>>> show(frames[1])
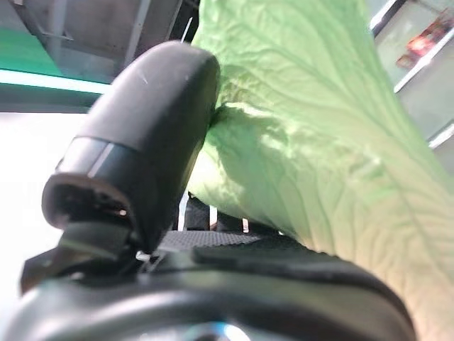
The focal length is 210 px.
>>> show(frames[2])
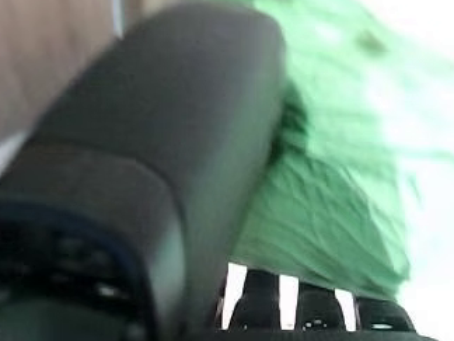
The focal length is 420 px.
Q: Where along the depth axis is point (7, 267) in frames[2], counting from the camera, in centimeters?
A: 5.5
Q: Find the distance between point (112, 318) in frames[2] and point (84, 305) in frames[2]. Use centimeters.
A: 0.4
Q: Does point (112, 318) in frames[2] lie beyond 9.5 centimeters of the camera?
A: No.
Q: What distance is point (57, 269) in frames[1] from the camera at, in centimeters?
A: 5.0
